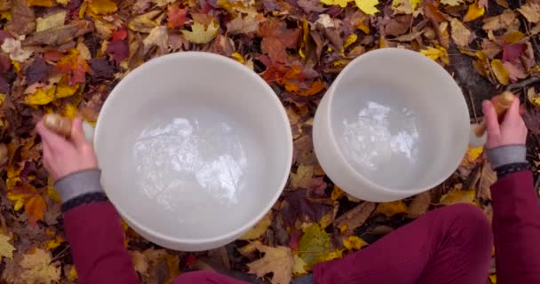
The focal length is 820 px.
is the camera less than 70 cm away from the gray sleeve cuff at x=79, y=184 no
